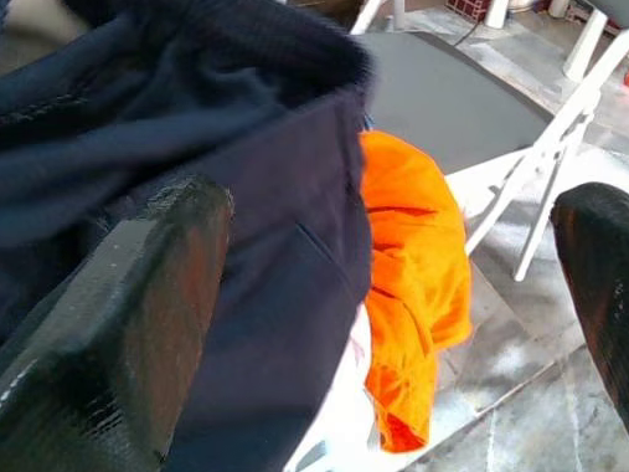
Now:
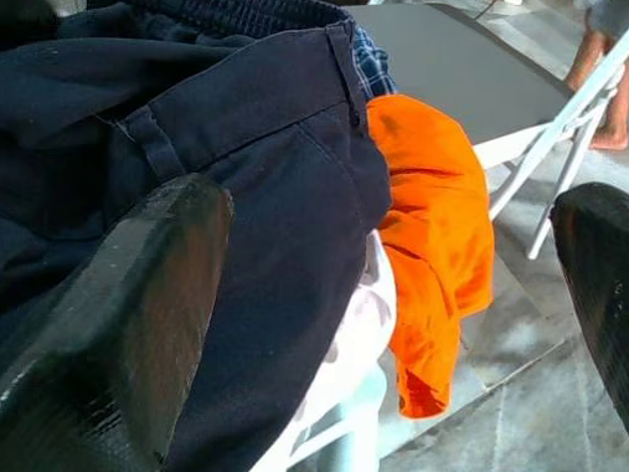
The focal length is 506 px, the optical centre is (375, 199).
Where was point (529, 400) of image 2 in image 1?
[519, 424]
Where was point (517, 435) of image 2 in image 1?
[509, 460]
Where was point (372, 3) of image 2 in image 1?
[354, 33]
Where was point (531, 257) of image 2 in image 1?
[518, 279]
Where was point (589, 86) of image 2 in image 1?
[568, 109]
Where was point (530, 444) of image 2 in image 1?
[522, 468]
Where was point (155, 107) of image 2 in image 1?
moved
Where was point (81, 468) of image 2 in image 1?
on the gripper
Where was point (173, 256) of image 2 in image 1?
on the gripper
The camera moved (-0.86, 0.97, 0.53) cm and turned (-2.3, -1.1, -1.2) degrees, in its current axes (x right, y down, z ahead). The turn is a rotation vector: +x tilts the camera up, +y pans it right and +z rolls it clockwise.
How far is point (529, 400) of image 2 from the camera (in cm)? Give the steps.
Match in image 1: (519, 424)
Lens distortion: small
With the camera's turn undone = (519, 424) rotated by (2.3, 1.1, 1.2) degrees = (523, 404)
Disparity in x = 523 - 529 = -6 px, too small to triangulate
Depth by eye ≈ 85.3 cm
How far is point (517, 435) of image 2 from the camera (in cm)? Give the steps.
Match in image 1: (509, 460)
Lens distortion: small
With the camera's turn undone = (509, 460) rotated by (2.3, 1.1, 1.2) degrees = (511, 439)
Disparity in x = 511 - 517 = -6 px, too small to triangulate
Depth by eye ≈ 80.9 cm
